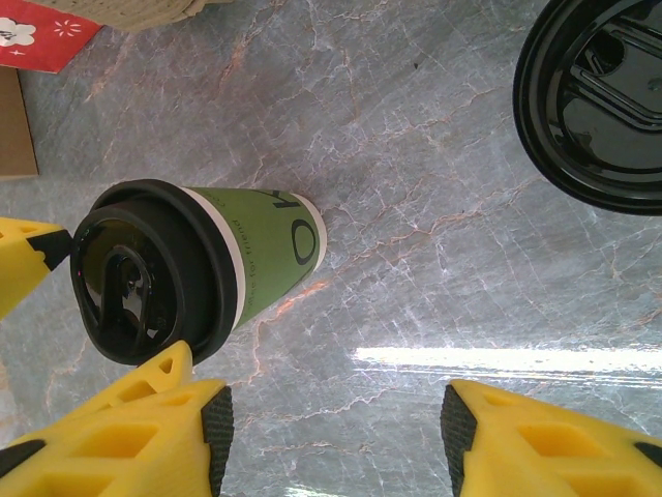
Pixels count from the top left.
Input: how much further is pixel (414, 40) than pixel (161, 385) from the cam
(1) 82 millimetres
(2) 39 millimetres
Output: 1
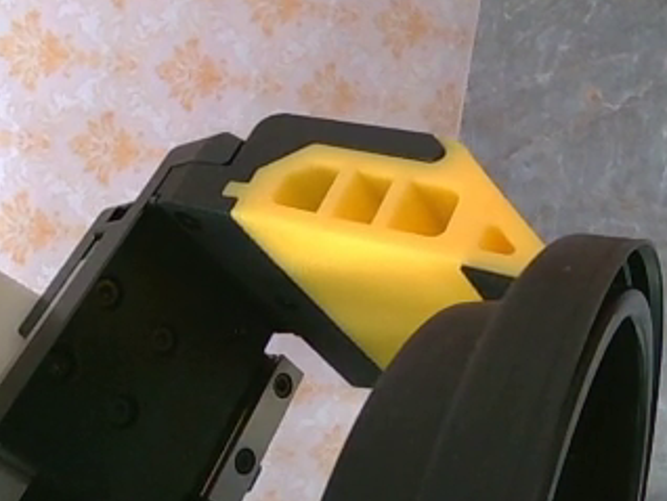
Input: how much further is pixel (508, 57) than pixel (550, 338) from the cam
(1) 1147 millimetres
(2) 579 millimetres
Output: 2
